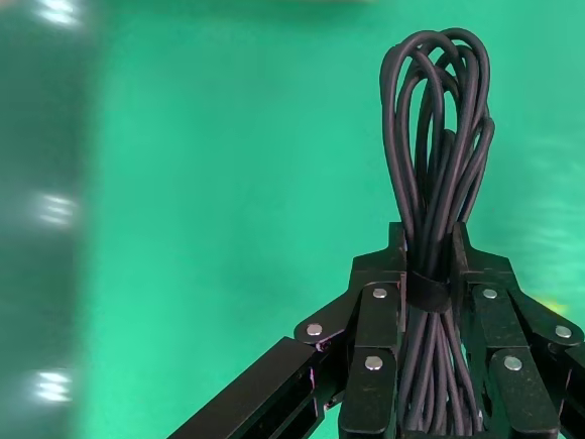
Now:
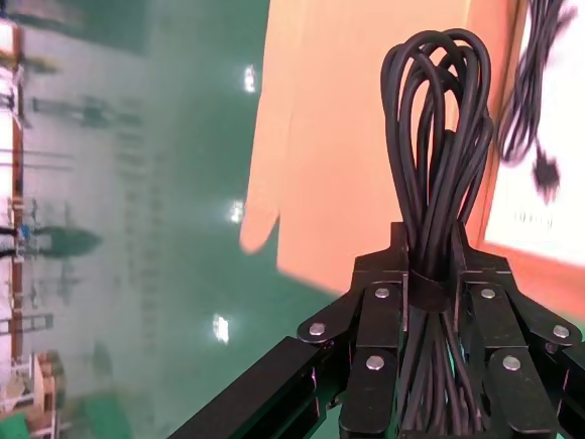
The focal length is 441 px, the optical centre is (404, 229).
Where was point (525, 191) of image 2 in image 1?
out of view
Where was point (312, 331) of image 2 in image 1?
on the gripper
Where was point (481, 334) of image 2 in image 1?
on the gripper
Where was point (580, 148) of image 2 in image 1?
out of view
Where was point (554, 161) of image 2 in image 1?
out of view
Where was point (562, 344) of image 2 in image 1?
on the gripper
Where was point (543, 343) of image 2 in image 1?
on the gripper
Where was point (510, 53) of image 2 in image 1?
out of view
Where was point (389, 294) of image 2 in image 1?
on the gripper
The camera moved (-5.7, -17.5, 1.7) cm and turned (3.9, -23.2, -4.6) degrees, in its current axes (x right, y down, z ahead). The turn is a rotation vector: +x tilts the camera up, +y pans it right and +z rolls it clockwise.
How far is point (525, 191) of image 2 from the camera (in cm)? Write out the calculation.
In image 1: out of view, so can't triangulate
Estimated depth ≈ 28.6 cm
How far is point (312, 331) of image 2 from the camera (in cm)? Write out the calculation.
In image 1: it moves with the camera, so can't triangulate
Estimated depth ≈ 10.8 cm
